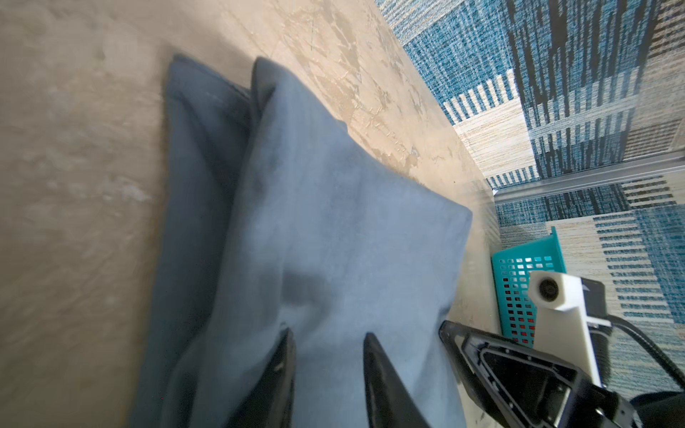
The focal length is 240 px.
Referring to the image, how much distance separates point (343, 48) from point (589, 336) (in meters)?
0.311

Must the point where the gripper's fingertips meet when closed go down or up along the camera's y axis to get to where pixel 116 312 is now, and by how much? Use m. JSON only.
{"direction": "up", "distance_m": 0.021}

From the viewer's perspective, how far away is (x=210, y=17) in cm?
11.5

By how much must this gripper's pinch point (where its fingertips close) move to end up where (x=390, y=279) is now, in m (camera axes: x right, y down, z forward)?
(0.039, -0.008, 0.058)

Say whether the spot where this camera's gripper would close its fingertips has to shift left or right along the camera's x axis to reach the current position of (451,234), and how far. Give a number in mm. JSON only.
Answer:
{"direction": "right", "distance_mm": 115}

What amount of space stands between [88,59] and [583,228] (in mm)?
860

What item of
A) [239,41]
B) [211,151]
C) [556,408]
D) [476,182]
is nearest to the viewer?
[211,151]

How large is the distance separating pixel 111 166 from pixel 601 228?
33.61 inches

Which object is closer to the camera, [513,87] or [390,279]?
[390,279]

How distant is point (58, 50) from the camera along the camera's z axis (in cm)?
7.4

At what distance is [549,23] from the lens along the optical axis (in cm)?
31.2

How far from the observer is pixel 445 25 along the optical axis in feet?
1.045

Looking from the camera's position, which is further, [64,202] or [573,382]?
[573,382]

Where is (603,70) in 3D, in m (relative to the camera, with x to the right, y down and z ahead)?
(0.416, -0.193, 0.363)

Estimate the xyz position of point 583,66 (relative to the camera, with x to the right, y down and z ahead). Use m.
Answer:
(0.383, -0.198, 0.361)

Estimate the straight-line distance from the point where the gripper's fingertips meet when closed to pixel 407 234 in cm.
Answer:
10.4

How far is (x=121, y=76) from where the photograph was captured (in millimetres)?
84

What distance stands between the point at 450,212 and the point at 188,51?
8.77 inches

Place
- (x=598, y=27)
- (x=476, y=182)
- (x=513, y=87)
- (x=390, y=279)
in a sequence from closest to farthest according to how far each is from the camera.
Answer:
1. (x=390, y=279)
2. (x=598, y=27)
3. (x=513, y=87)
4. (x=476, y=182)

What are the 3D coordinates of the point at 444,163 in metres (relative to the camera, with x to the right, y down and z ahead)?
(0.173, -0.062, 0.361)

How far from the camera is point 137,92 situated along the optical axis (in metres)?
0.087

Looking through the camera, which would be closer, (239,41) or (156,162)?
(156,162)

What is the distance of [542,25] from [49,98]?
47.9 centimetres

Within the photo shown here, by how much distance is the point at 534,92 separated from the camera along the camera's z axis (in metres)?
0.405

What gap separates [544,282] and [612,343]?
6.4 centimetres

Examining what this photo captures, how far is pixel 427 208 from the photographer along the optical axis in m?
0.198

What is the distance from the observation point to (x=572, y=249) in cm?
57.9
